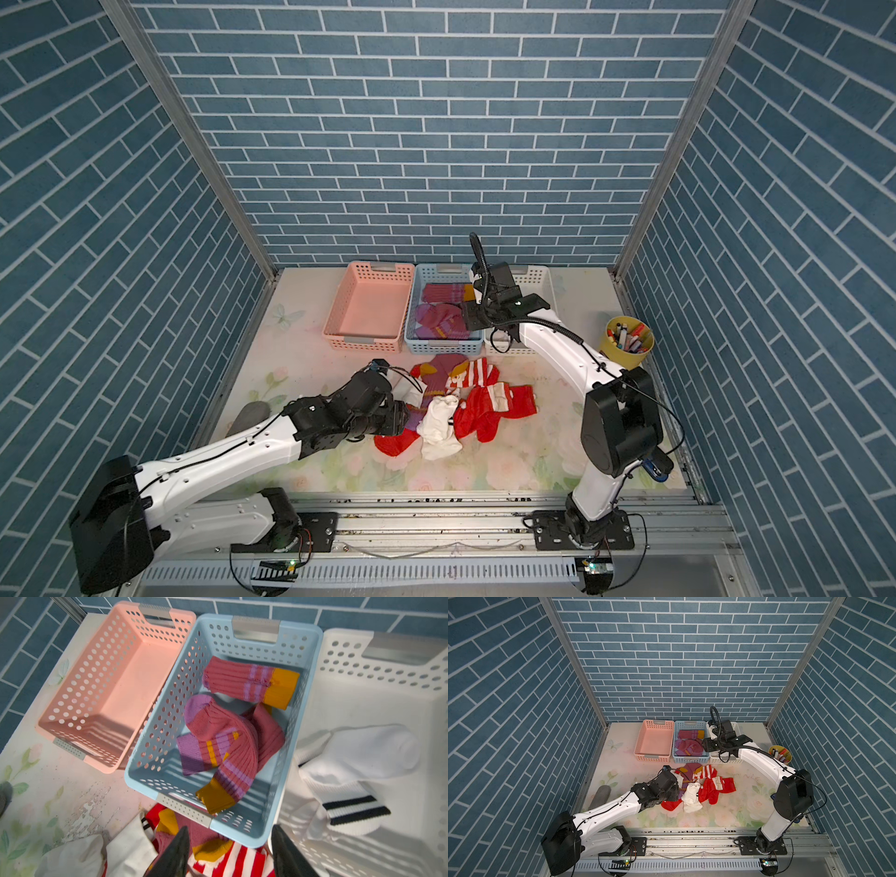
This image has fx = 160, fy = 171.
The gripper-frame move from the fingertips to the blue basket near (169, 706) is 9.9 cm to the left, 1.8 cm up and 20.3 cm forward.
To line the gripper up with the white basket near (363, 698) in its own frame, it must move 2.9 cm up.
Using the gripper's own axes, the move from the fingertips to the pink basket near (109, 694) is 28.1 cm to the left, 1.6 cm up and 31.8 cm forward.
